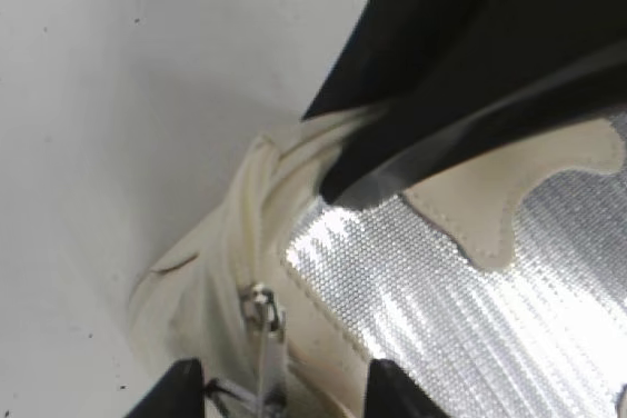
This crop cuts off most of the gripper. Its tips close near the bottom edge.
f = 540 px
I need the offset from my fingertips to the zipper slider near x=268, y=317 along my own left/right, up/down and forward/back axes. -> 0.3 centimetres left, then 2.1 centimetres up, then 0.3 centimetres forward
